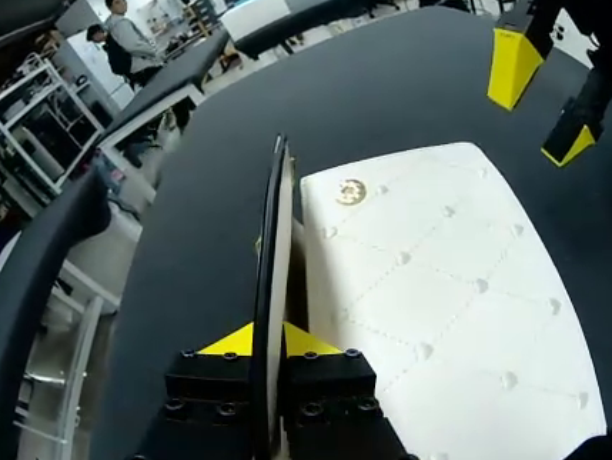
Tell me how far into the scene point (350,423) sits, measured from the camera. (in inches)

2.5 inches

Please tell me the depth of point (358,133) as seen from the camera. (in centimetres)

34.3 centimetres

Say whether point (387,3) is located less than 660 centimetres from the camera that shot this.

Yep

